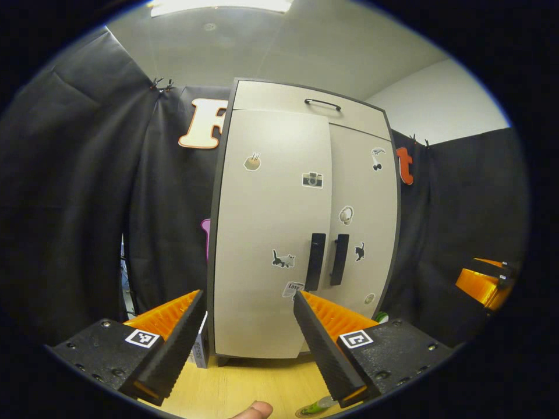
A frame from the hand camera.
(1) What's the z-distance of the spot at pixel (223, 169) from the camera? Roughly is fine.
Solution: It's roughly 38 cm from the lens.
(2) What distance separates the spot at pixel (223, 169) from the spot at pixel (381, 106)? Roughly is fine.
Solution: Estimated: 204 cm.
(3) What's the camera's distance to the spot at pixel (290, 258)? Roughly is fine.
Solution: It's about 39 cm away.
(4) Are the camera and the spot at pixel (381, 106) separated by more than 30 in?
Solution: Yes
